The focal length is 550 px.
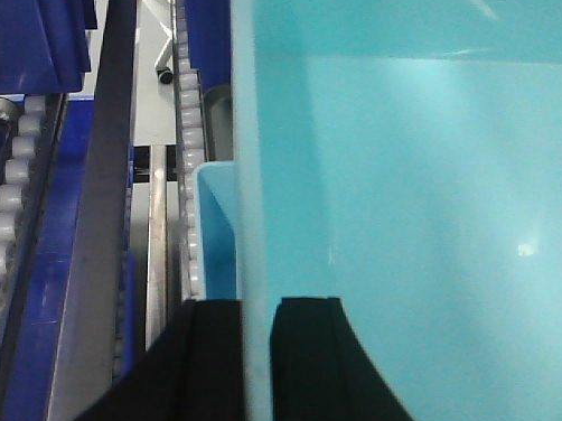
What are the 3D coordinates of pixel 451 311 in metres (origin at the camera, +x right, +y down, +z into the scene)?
(0.063, 0.037, 0.213)

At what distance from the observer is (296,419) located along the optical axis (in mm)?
78

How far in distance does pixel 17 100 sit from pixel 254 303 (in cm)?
59.3

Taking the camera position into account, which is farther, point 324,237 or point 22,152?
point 22,152

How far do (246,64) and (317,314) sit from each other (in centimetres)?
5.6

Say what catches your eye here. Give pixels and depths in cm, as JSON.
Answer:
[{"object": "light blue bin", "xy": [410, 156], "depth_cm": 22.0}]

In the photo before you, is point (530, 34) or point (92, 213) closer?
point (530, 34)

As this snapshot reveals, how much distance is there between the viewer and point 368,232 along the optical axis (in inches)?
8.58

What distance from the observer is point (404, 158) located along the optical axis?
219 millimetres

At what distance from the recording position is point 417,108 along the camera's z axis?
0.227 metres

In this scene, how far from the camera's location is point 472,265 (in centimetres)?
21.4

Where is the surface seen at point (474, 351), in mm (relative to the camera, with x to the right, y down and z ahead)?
(70, 51, 212)

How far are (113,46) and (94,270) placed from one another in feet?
1.050

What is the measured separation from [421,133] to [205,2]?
370 mm

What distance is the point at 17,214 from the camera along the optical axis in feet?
1.641

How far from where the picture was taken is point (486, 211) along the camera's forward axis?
0.709ft

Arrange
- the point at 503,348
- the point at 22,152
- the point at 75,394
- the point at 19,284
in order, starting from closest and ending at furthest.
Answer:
the point at 503,348
the point at 75,394
the point at 19,284
the point at 22,152

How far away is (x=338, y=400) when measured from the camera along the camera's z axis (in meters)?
0.082
